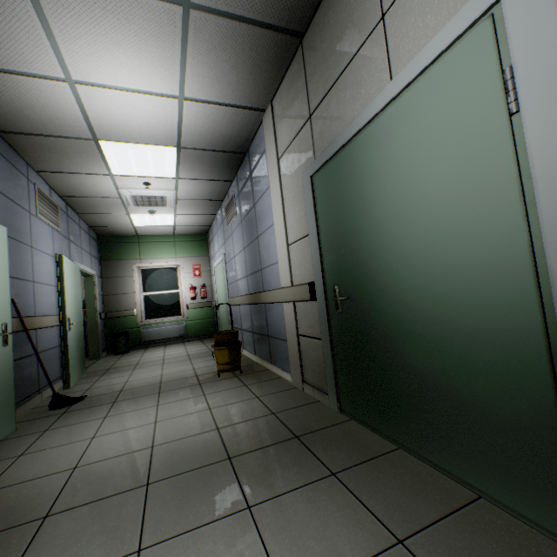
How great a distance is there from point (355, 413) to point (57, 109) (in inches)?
165

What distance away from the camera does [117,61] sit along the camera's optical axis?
2.49 meters

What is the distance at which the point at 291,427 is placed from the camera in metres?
2.21

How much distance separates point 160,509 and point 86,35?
338 cm

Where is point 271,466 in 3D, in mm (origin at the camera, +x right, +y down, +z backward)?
(-41, 1169, -1736)

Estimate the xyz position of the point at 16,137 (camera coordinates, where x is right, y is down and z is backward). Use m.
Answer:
(-3.14, -1.70, -3.35)

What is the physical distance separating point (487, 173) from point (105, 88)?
3390 mm

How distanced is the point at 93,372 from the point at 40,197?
320cm

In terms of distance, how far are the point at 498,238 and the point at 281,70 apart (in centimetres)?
268

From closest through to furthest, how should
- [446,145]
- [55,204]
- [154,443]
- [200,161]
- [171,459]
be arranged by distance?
[446,145] → [171,459] → [154,443] → [200,161] → [55,204]

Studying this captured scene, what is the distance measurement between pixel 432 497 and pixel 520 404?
63 centimetres

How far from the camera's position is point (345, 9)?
194 centimetres

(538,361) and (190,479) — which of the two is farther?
(190,479)

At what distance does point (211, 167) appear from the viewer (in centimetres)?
462

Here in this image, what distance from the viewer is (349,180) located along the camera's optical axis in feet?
6.64

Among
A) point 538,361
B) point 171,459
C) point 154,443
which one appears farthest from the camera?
point 154,443

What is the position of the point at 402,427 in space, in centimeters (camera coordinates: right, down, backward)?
(77, 93, -173)

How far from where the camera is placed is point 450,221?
4.39 ft

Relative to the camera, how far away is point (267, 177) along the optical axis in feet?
11.7

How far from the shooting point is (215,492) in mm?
1553

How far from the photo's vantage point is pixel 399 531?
1180 mm

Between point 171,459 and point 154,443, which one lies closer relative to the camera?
point 171,459
